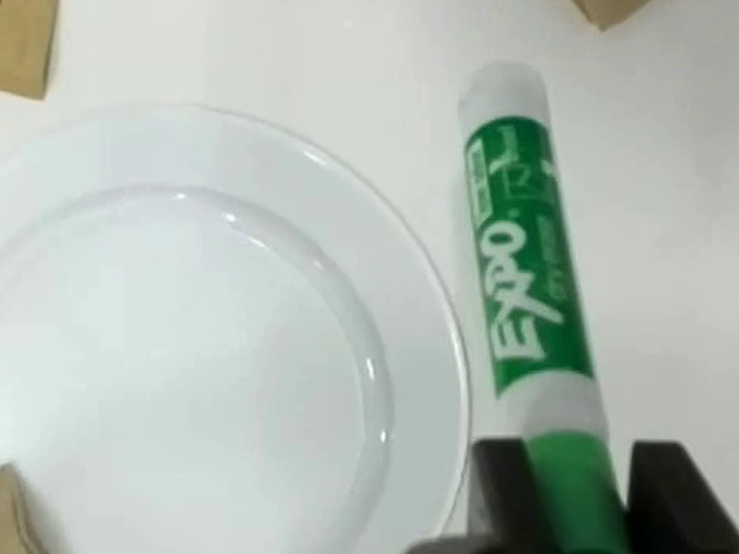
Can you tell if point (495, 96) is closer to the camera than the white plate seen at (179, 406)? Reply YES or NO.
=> YES
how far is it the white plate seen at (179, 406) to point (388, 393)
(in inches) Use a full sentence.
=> The Euclidean distance from the white plate seen at (179, 406) to point (388, 393) measures 2.5 inches.
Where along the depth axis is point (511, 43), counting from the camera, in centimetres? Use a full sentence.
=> The estimated depth of point (511, 43) from the camera is 35.6 centimetres.
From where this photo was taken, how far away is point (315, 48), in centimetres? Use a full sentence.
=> Point (315, 48) lies at roughly 35.7 centimetres from the camera.
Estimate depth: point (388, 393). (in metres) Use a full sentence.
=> The distance between the lens and point (388, 393) is 0.360 metres.
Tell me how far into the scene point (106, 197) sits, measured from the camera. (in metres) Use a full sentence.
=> In this image, the depth of point (106, 197) is roughly 0.356 metres.
